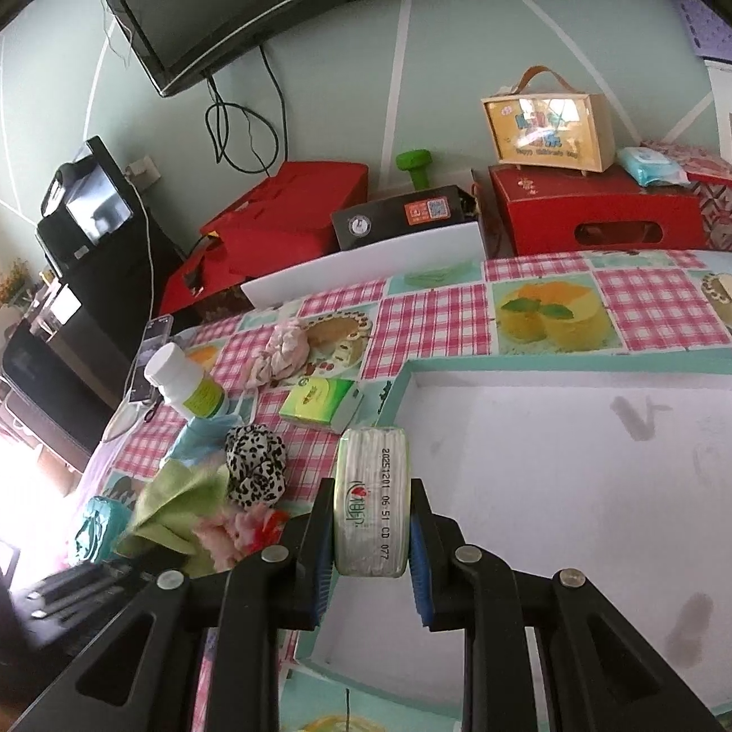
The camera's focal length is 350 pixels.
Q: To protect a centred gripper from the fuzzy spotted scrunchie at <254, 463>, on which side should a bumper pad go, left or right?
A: left
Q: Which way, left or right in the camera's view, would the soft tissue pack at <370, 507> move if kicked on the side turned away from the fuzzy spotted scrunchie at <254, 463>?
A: left
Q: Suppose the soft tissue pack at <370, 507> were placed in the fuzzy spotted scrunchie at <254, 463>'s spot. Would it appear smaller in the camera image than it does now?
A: yes
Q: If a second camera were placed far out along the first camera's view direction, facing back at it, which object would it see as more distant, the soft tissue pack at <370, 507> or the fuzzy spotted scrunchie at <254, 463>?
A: the soft tissue pack
